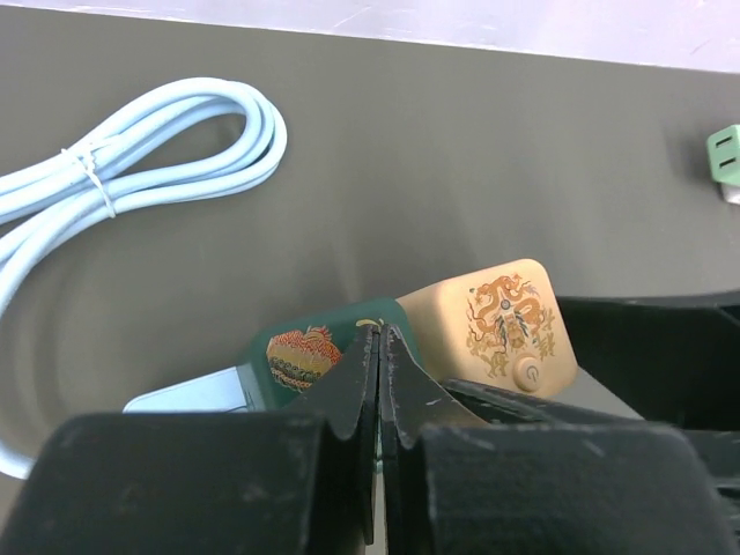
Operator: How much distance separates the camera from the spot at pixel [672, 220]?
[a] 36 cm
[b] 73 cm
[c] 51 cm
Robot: a
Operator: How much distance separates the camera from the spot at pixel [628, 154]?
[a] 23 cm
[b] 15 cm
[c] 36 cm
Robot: c
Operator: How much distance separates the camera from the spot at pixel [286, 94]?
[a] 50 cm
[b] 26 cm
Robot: b
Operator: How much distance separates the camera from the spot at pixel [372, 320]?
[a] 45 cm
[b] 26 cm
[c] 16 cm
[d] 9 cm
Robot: c
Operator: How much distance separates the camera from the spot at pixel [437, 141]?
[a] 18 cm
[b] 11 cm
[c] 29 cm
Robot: c
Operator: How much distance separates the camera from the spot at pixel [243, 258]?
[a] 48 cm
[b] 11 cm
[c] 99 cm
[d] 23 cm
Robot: d
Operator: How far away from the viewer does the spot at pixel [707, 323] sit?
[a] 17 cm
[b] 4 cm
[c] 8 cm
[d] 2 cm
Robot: a
